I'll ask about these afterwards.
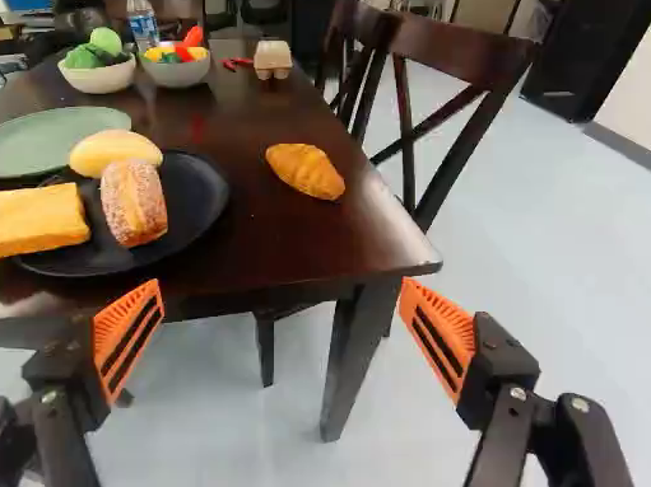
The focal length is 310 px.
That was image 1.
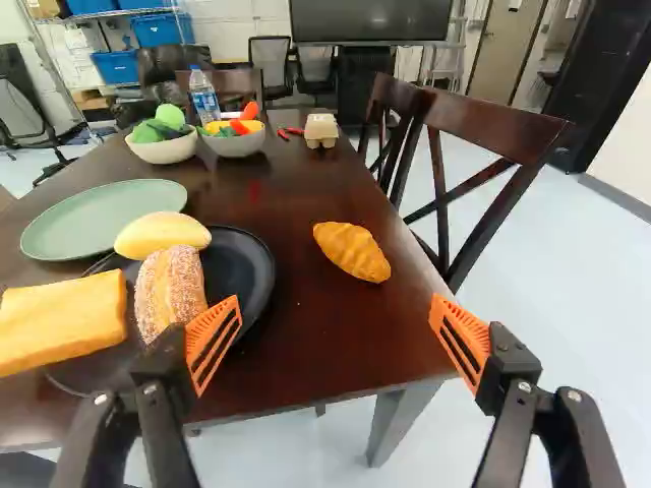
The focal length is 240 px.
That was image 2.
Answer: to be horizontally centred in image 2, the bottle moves right.
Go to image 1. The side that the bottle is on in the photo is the left.
